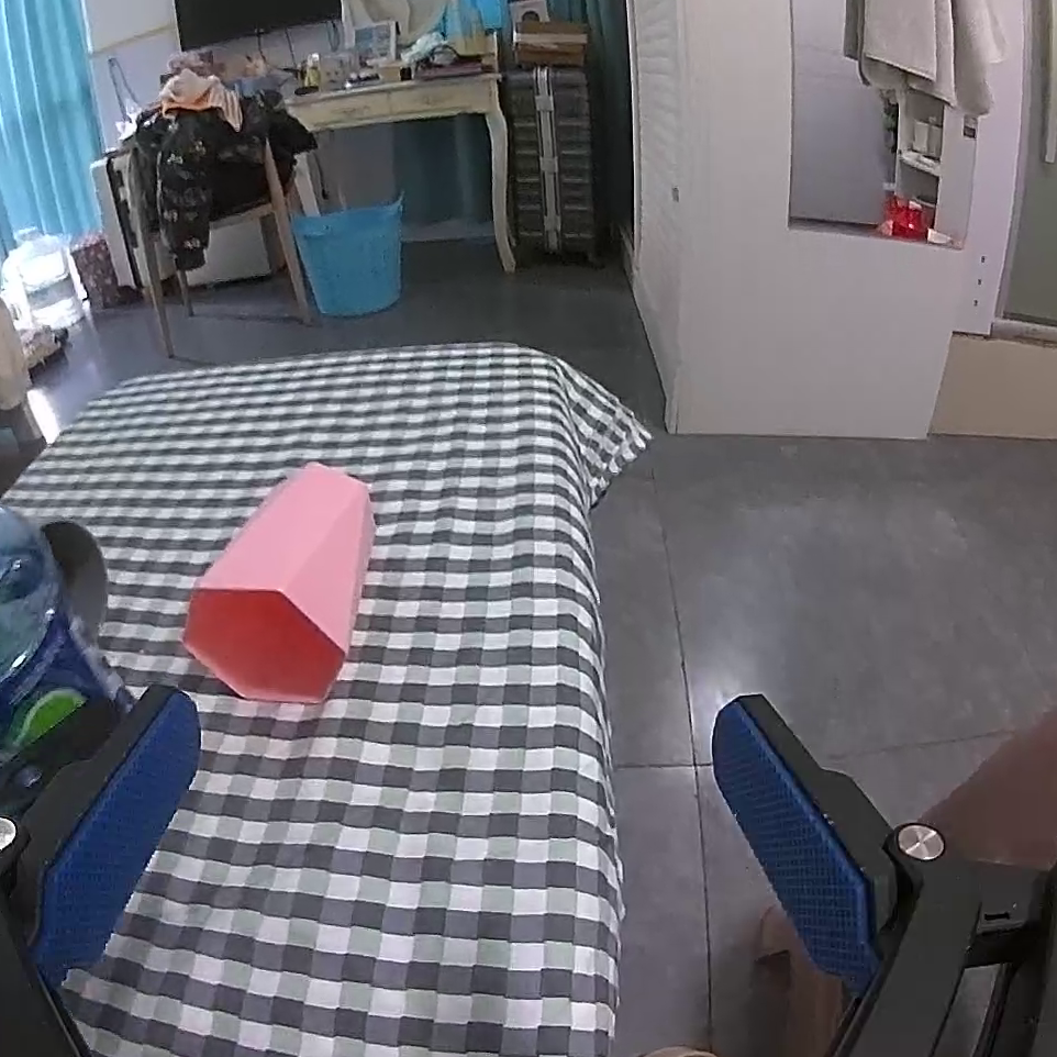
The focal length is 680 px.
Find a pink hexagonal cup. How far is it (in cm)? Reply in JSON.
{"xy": [273, 613], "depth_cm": 23.2}
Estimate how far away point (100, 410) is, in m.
0.504
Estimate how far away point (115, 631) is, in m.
0.299
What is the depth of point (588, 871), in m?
0.192
